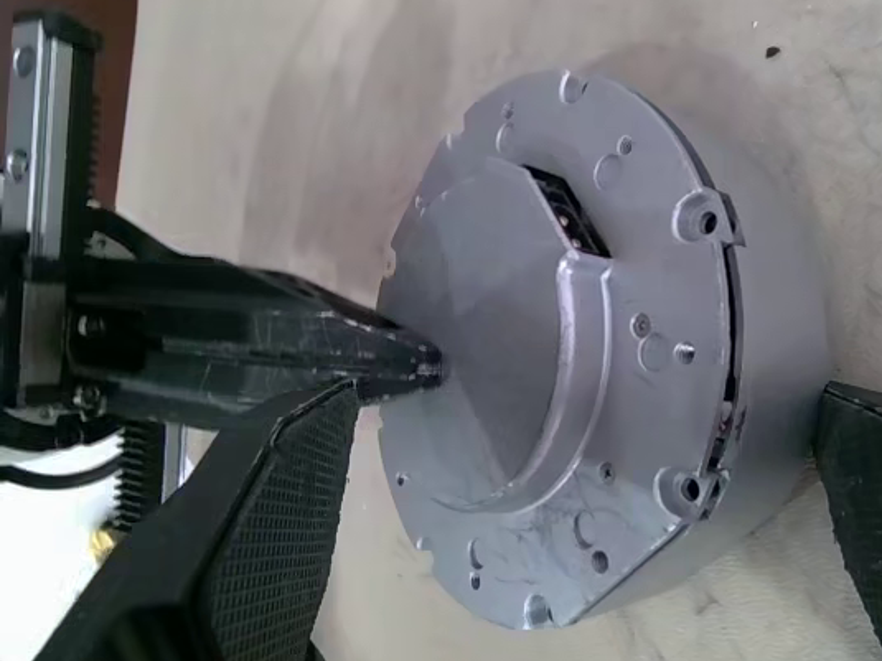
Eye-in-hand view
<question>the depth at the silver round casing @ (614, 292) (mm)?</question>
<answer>The silver round casing @ (614, 292) sits about 96 millimetres away.</answer>
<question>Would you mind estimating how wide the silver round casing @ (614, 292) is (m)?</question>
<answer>Probably around 0.066 metres.</answer>
